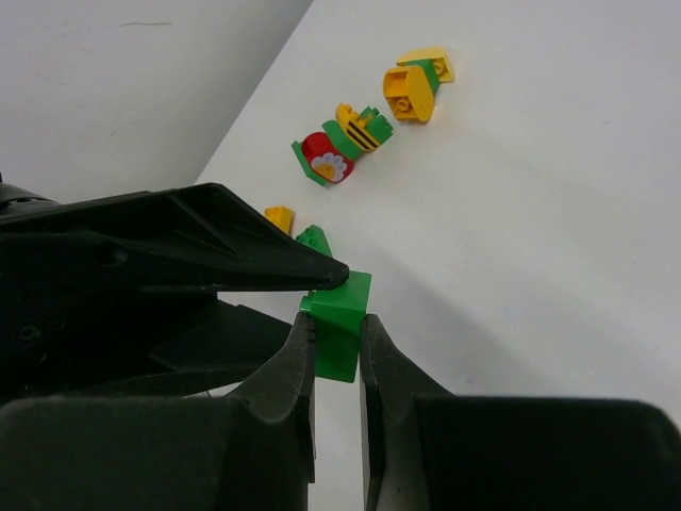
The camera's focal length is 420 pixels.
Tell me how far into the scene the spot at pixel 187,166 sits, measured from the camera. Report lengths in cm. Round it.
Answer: About 80 centimeters
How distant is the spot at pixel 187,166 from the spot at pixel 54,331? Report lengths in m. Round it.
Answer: About 0.71 meters
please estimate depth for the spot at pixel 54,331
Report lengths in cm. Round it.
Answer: About 15 centimeters
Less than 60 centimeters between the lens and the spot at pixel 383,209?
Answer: Yes
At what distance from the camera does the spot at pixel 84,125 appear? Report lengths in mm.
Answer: About 667 millimeters
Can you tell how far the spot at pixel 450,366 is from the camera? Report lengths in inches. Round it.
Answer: About 15 inches
